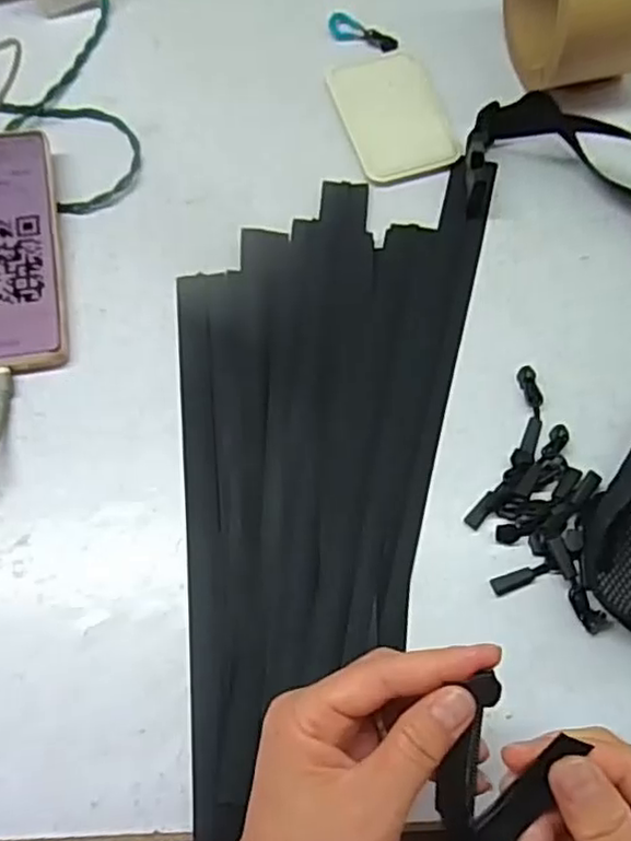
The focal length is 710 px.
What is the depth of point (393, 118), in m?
0.49
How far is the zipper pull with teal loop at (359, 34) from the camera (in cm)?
51.9
